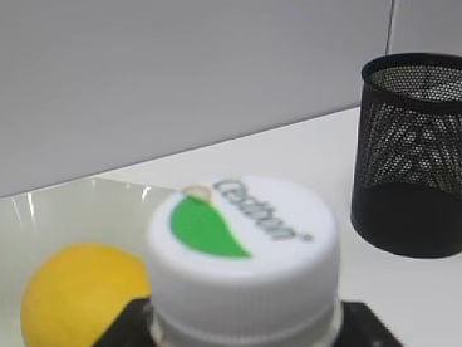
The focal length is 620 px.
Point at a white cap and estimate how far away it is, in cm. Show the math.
Position in the image: (241, 259)
Endpoints: (148, 270), (338, 270)
Apparent size = 338 - 148 = 190 px
Actual size ≈ 2.9 cm
Distance = focal length × actual size / apparent size = 620 × 2.9 / 190 = 9.5 cm
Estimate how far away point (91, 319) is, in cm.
25.0
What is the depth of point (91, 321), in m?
0.249
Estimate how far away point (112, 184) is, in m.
0.337
